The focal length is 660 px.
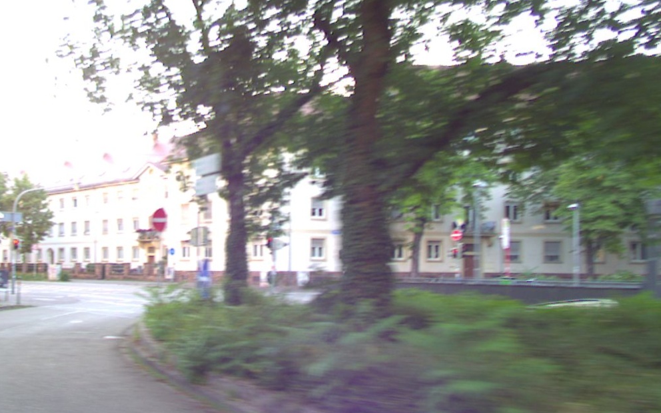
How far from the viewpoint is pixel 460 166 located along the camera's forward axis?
1111cm

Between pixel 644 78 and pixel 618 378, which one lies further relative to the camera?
pixel 644 78

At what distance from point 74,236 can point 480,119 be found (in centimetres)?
7219

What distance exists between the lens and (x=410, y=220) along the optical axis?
5046 centimetres

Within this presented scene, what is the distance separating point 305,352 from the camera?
7296 millimetres

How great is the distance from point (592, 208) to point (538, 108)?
3062 centimetres

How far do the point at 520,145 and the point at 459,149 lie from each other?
1.33 meters

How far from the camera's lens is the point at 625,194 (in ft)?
128

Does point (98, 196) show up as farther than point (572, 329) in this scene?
Yes

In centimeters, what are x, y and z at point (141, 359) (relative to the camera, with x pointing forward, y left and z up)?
(980, 290, -229)

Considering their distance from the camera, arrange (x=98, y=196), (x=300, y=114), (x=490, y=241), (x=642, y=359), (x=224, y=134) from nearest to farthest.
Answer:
(x=642, y=359)
(x=300, y=114)
(x=224, y=134)
(x=490, y=241)
(x=98, y=196)

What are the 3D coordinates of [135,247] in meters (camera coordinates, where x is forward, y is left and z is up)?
(67.02, 20.33, -4.06)

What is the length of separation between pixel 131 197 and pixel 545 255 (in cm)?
3960

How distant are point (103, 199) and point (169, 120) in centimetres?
6028

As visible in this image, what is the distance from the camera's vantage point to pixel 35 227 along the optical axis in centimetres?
6124

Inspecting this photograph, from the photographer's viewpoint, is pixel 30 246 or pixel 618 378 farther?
pixel 30 246

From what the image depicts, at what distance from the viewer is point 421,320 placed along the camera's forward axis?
1070 centimetres

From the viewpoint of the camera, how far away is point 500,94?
9.69 meters

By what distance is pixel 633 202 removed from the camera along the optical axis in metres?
40.3

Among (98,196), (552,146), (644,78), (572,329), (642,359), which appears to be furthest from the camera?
(98,196)

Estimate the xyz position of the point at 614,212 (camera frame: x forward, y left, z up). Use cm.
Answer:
(3875, -1471, -42)

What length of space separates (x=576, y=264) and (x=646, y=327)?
50063 mm

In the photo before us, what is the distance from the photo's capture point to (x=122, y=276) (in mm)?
58595
